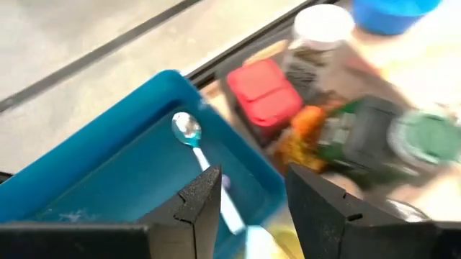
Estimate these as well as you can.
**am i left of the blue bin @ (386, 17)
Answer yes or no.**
yes

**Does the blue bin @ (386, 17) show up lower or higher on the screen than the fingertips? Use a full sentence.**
The blue bin @ (386, 17) is higher in the photo.

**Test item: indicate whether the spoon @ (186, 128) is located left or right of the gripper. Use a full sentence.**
With the gripper as reference, the spoon @ (186, 128) sits to the left.

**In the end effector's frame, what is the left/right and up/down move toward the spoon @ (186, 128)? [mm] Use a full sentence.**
In the gripper's own frame, pointing the fingers straight at the spoon @ (186, 128) calls for a shift of 67 millimeters to the left and 38 millimeters down.

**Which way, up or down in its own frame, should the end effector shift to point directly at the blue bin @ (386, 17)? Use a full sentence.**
In the tool frame, the vertical direction toward the blue bin @ (386, 17) is up.

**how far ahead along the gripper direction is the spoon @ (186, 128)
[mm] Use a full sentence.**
The spoon @ (186, 128) lies ahead of the gripper tips, along the gripper axis, by 173 millimeters.

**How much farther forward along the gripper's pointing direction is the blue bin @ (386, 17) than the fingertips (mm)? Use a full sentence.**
Ignoring sideways offset, the blue bin @ (386, 17) is ahead of the fingertips along the gripper's axis by 244 millimeters.

